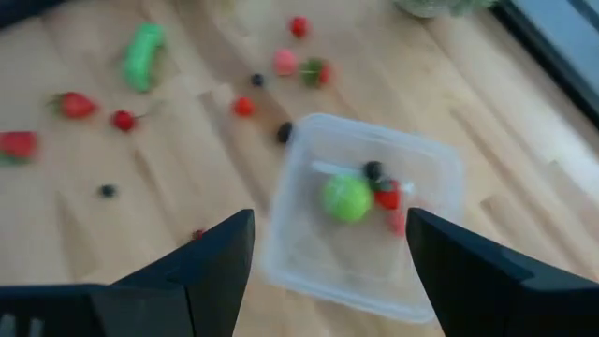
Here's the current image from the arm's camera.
### Estimate how far the red strawberry at pixel (17, 140) sits to the left or right of the gripper tips. Reply in plain English.
With respect to the gripper tips, the lateral displacement of the red strawberry at pixel (17, 140) is 344 mm left.

### How far is it, along the gripper's heading, from the fingertips to the red strawberry at pixel (17, 140)? Reply in plain English.
The axial distance from the jaws to the red strawberry at pixel (17, 140) is 243 mm.

